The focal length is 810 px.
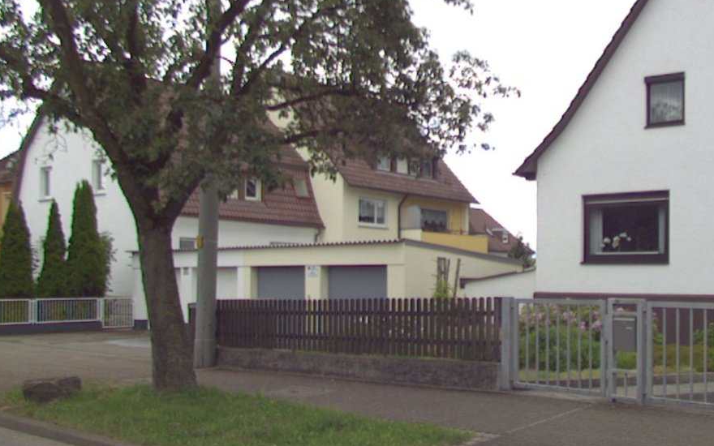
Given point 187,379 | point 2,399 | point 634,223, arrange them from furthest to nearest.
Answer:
point 634,223 > point 2,399 > point 187,379

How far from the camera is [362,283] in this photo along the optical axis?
68.2ft

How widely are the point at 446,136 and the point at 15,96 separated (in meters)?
5.51

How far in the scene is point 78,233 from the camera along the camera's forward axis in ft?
88.8

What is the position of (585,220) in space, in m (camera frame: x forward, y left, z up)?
(19.22, -5.53, 0.06)

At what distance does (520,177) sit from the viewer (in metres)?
20.1

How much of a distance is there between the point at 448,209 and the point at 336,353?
30407 millimetres

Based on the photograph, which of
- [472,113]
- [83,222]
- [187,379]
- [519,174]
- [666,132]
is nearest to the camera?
[472,113]

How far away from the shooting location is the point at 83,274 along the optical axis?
26.9 m

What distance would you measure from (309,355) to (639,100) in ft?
33.1

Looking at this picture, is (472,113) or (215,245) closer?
(472,113)

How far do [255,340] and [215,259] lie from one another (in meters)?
1.70

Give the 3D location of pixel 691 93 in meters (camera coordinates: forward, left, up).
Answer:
(17.64, -7.42, 2.78)

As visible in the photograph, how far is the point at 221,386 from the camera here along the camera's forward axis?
11.9 m

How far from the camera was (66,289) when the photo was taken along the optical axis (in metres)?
26.8

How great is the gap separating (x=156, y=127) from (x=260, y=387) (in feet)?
12.7

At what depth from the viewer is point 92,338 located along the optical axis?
2569 cm

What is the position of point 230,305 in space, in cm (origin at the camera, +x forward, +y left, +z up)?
(1429, 220, -141)

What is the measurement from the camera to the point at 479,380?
1031cm

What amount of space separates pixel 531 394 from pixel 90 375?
786cm

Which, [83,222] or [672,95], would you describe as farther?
[83,222]

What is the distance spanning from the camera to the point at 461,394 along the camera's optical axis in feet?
34.1
